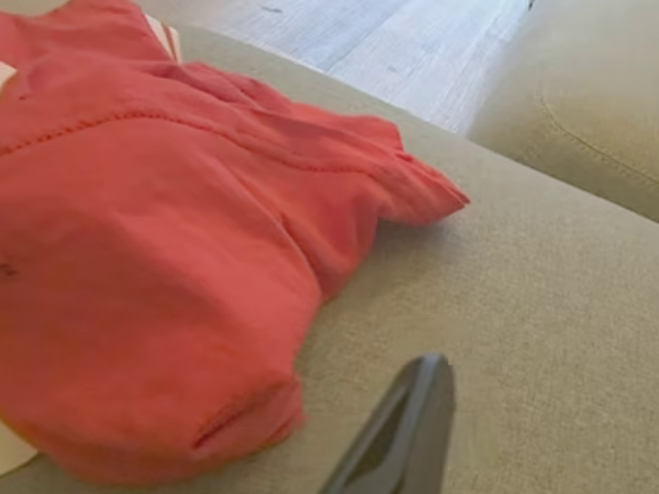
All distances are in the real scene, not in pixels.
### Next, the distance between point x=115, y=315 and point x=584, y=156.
49.4 cm

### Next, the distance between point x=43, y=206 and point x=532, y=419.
15.7 cm

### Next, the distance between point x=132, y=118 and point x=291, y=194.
6.2 cm

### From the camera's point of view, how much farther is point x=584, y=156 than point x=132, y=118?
39.1 cm

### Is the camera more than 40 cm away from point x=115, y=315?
no

